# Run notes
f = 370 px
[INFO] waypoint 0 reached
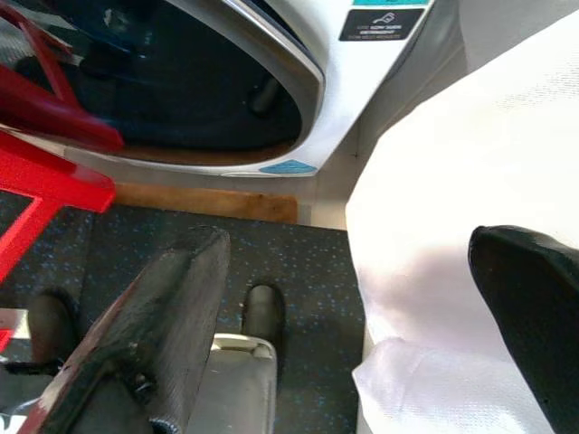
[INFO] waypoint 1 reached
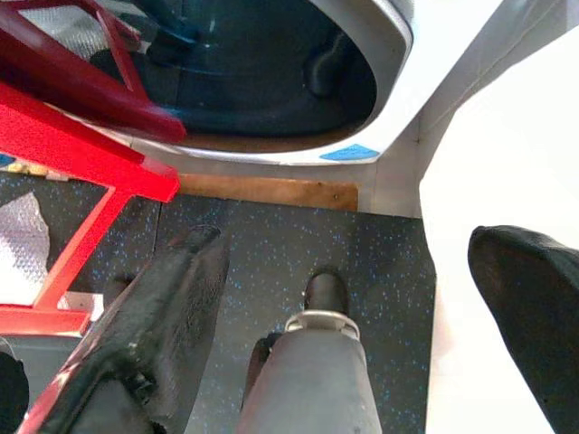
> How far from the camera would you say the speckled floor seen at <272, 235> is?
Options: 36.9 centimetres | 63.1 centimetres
63.1 centimetres
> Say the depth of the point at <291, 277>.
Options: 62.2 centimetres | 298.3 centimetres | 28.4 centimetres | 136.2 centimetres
62.2 centimetres
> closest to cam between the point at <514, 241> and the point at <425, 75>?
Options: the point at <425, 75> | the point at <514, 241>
the point at <514, 241>
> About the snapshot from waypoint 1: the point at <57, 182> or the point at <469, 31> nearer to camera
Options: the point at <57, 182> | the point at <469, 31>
the point at <469, 31>
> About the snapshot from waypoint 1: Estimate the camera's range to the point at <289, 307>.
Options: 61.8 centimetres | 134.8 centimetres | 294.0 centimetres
61.8 centimetres
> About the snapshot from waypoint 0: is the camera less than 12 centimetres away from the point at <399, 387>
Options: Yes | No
No
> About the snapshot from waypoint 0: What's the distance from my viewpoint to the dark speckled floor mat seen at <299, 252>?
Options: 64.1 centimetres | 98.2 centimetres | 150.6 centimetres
64.1 centimetres
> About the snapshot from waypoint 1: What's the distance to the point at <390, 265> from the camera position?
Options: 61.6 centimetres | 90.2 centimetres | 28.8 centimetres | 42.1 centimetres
61.6 centimetres
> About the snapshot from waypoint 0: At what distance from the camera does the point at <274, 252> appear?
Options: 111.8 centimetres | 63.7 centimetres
63.7 centimetres
